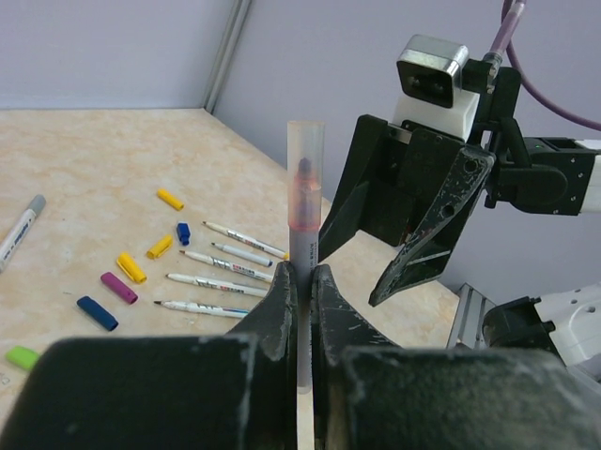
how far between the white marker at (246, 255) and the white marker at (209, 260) About 57 mm apart.
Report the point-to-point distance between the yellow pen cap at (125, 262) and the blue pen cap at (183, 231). ~93 mm
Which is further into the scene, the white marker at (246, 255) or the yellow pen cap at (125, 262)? The white marker sits farther back.
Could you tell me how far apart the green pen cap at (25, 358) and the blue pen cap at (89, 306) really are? That's roughly 66 mm.
